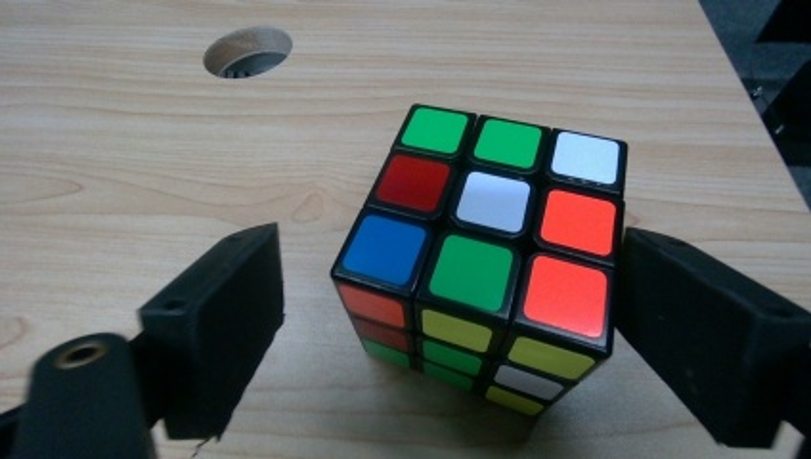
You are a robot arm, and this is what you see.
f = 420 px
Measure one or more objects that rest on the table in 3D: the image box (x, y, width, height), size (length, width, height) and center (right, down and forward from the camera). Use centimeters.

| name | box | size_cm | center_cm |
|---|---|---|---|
| rubik's cube | [331, 105, 296, 310] | [5.9, 5.6, 5.3] | [2.1, 1.0, 11.7] |

